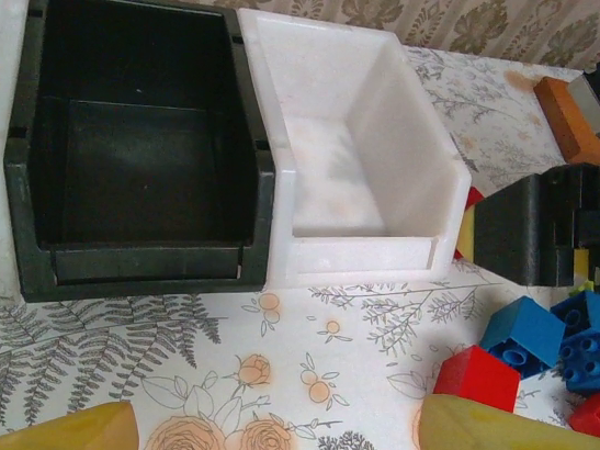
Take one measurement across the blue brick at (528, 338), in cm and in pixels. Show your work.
True span ≈ 4.6 cm
Opposite edges: (495, 314), (556, 360)
Span in the image = sqrt((556 - 495)^2 + (360 - 314)^2) = 76 px
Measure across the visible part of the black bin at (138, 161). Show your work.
True span ≈ 11.9 cm
Opposite edges: (6, 152), (266, 138)
Span in the image = sqrt((266 - 6)^2 + (152 - 138)^2) = 260 px
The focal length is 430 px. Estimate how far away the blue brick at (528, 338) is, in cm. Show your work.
Distance from the camera = focal length * true span / span in the image = 430 * 4.6 / 76 = 26.0 cm
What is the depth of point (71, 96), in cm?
29.7
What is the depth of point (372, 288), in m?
0.289
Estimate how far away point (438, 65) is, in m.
0.464
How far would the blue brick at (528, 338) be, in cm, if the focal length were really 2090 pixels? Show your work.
Distance from the camera = focal length * true span / span in the image = 2090 * 4.6 / 76 = 126.5 cm
